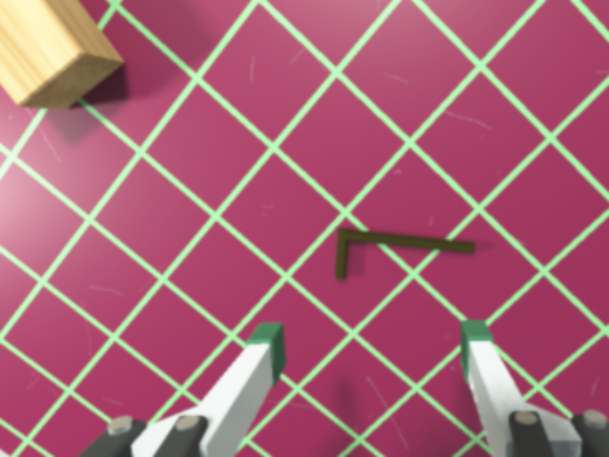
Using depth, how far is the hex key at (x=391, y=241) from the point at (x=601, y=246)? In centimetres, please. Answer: 11.9 centimetres
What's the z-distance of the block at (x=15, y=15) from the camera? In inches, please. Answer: 8.9 inches
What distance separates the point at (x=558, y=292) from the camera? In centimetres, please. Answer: 22.0 centimetres
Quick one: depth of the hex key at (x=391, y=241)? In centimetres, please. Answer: 23.1 centimetres
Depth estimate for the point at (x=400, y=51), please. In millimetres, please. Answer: 213 millimetres
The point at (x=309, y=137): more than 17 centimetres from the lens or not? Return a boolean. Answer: True
